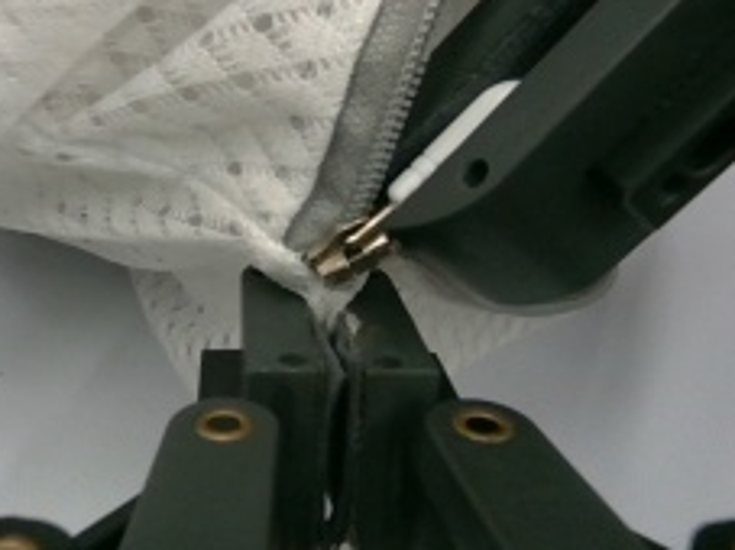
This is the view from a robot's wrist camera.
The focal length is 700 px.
[request] From the camera, how far is the brass zipper slider at (x=354, y=247) in m? Roughly is fine. Just the number.
[reply] 0.10
[request] Give me the range from the camera to the grey zipper tape at (x=396, y=56). [m] Roughly is fine. Just the number.
[reply] 0.09
[request] How much extra depth does the spot at (x=121, y=79) have over the spot at (x=318, y=105) in m? Roughly is fine. Just the number.
[reply] 0.02
